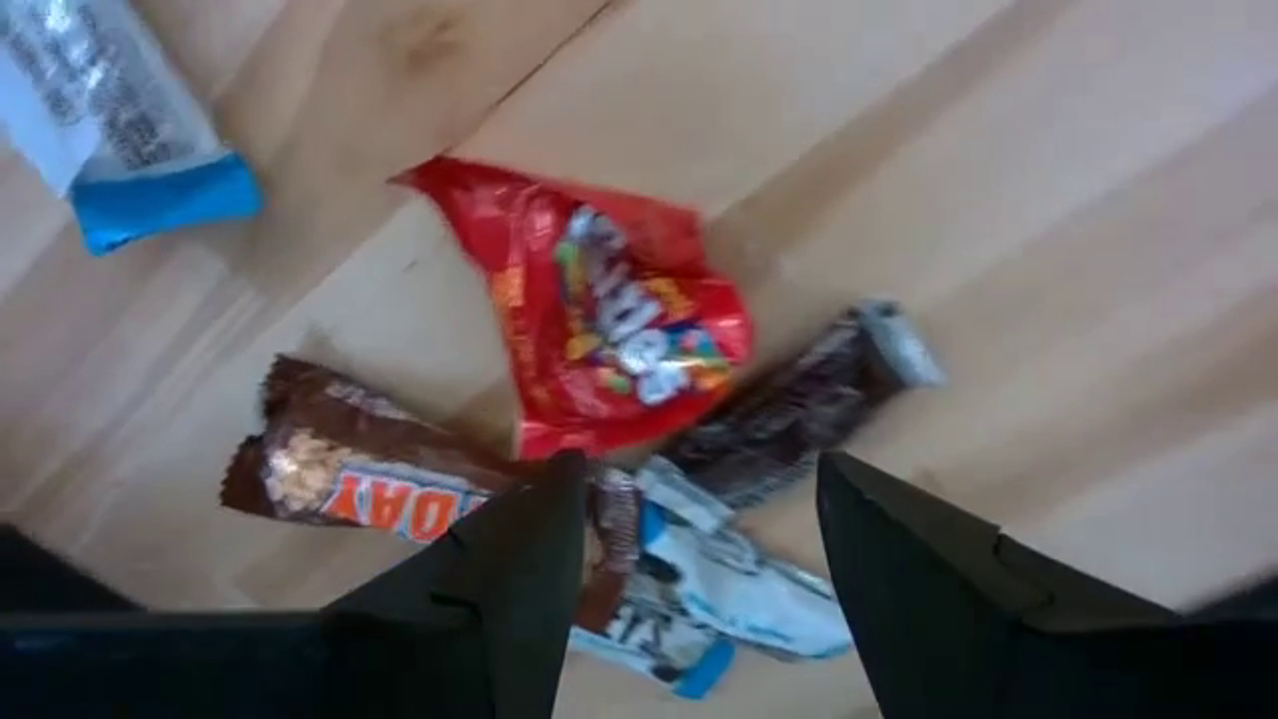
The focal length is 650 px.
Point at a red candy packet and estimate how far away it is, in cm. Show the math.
Location: (624, 320)
Opposite edges: (539, 179), (656, 435)
Apparent size = sqrt((656 - 539)**2 + (435 - 179)**2) = 281 px
Real size ~ 6.0 cm
Depth = focal length * real size / apparent size = 650 * 6.0 / 281 = 13.9 cm
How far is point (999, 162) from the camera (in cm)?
13.6
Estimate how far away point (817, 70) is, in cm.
12.8
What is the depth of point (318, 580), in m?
0.191
